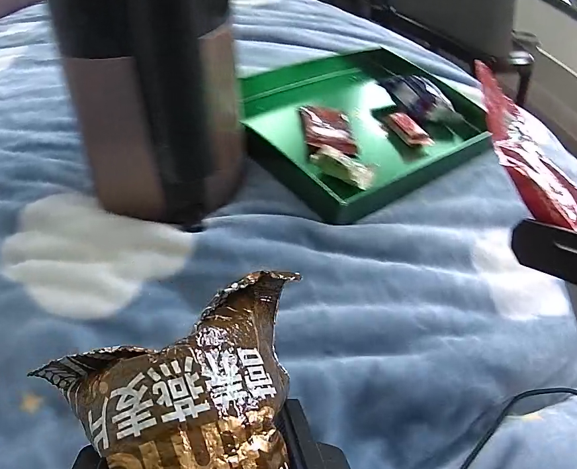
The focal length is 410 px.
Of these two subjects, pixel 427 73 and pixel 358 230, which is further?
pixel 427 73

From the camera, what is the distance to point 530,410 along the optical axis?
252mm

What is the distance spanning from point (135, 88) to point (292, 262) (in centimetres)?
16.5

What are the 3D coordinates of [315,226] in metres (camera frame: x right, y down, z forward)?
(0.022, -0.006, 0.330)

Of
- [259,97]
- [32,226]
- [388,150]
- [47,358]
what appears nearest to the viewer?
[47,358]

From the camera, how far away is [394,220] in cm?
35.0

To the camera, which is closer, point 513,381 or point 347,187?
point 513,381

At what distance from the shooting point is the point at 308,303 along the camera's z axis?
0.28m

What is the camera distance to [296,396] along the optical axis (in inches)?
9.02

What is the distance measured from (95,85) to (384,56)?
1.476ft

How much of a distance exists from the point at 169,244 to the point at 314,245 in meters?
0.11

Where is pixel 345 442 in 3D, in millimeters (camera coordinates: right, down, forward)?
(38, 121, 219)

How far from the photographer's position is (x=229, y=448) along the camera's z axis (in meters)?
0.07

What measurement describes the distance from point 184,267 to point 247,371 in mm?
214

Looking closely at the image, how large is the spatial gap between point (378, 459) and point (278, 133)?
0.33 meters

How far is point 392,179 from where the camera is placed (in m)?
0.35

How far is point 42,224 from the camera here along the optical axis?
30.6 cm

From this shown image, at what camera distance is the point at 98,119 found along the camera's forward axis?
0.862 feet

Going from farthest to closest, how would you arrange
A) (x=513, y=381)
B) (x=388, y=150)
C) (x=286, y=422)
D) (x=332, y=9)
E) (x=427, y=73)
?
(x=332, y=9), (x=427, y=73), (x=388, y=150), (x=513, y=381), (x=286, y=422)

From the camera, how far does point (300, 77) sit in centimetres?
49.9

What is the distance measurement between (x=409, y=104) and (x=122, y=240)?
0.36 m

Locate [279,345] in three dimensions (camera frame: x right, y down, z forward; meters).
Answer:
(-0.005, 0.071, 0.255)
